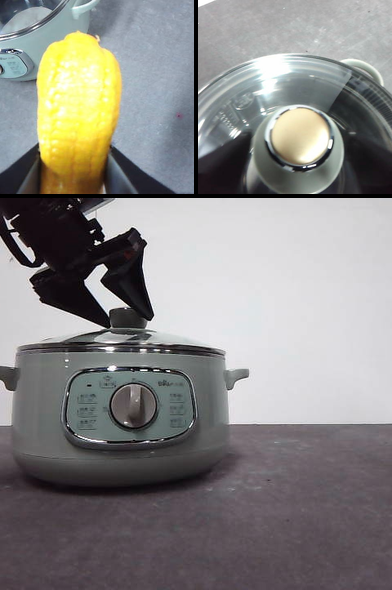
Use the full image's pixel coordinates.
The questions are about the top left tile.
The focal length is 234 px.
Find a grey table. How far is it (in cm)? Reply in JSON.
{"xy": [165, 83], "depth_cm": 40.4}
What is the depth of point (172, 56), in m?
0.421
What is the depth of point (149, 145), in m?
0.368
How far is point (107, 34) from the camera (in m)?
0.459
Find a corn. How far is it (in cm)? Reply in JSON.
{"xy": [78, 111], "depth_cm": 9.9}
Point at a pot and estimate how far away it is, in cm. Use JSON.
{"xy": [4, 57], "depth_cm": 34.2}
